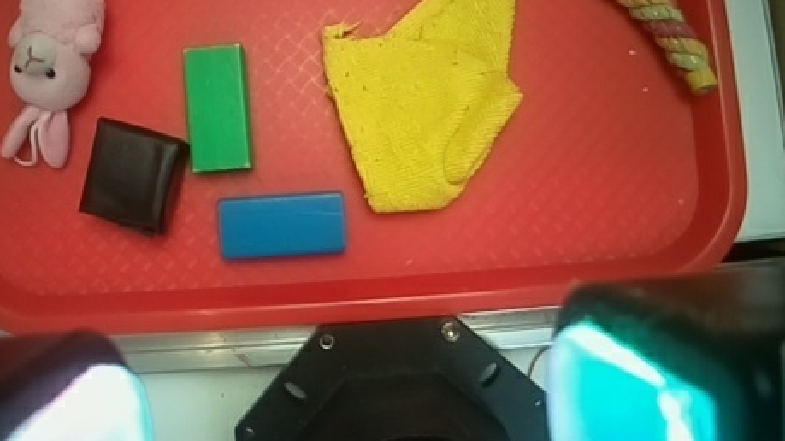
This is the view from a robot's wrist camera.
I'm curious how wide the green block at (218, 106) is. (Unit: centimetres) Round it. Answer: 3 centimeters
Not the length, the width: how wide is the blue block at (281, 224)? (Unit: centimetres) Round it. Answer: 3 centimeters
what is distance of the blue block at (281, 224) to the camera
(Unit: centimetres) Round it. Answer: 29 centimeters
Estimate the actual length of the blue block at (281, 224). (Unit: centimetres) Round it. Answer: 6 centimeters
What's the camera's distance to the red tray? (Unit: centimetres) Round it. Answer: 30 centimeters
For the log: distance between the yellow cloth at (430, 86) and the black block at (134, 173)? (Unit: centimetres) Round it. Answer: 16 centimeters
